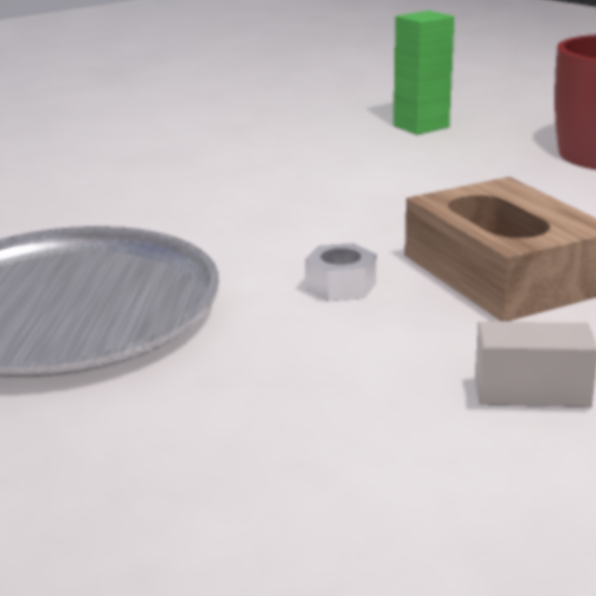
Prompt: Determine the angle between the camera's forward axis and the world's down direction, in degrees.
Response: 64

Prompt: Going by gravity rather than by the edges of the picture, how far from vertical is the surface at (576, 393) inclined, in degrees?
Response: 0

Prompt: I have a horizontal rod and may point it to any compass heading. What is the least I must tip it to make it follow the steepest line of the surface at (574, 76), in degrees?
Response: 89

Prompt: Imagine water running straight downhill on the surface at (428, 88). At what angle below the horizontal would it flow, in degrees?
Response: 90

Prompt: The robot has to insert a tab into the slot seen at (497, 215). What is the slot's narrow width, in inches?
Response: 1.3

